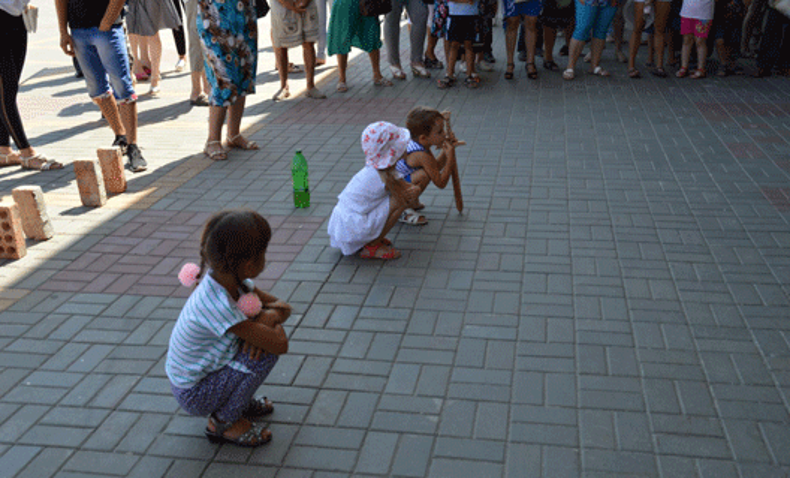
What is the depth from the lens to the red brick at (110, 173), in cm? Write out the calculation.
Edge pixels: (108, 147), (119, 193)
True size parallel to the image plane ≈ 38.8 cm
Size in pixels = √((119 - 108)² + (193 - 147)²) = 47 px
Focal length ≈ 730 px
Depth = focal length · true size / size in pixels = 730 · 38.8 / 47 = 602.6 cm
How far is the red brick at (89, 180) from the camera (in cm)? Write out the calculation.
Edge pixels: (84, 159), (95, 207)
True size parallel to the image plane ≈ 38.1 cm
Size in pixels = √((95 - 84)² + (207 - 159)²) = 49 px
Depth = focal length · true size / size in pixels = 730 · 38.1 / 49 = 567.6 cm
